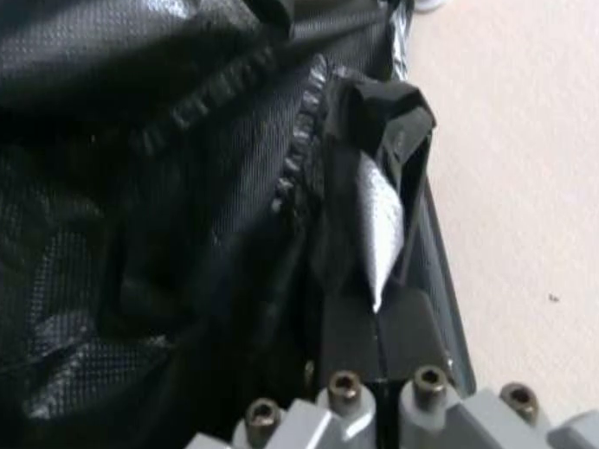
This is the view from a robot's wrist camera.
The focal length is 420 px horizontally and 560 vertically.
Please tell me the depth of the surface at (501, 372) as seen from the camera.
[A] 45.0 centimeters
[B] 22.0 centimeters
[B]
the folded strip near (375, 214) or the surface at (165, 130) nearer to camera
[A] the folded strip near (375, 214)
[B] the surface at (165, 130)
[A]
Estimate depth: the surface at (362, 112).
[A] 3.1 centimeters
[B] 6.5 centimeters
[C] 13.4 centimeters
[C]
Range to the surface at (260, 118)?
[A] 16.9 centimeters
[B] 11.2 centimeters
[A]
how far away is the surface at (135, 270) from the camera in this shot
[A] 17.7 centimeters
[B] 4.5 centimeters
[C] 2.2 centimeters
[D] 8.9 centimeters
[A]
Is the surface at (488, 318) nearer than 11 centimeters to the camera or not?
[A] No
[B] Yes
[A]
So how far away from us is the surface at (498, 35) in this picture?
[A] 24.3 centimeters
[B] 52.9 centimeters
[A]
